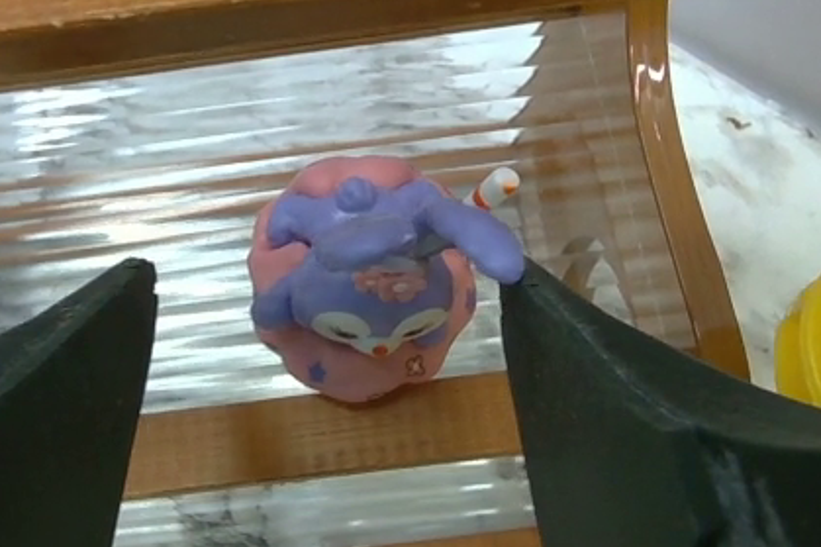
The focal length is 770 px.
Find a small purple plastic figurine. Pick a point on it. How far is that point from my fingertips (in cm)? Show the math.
Where the fingertips would meet: at (324, 276), depth ≈ 14.9 cm
Small purple plastic figurine: at (361, 259), depth ≈ 14.7 cm
Ahead = object depth - fingertip depth = 14.7 - 14.9 = -0.2 cm
Right of the fingertips ≈ 0.7 cm
Down from the fingertips ≈ -0.3 cm
Distance = sqrt(ahead^2 + right^2 + down^2) = sqrt((-0.2)^2 + 0.7^2 + (-0.3)^2) = 0.8 cm
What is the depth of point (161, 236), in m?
0.383
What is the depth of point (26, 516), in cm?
9.1
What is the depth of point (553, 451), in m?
0.111
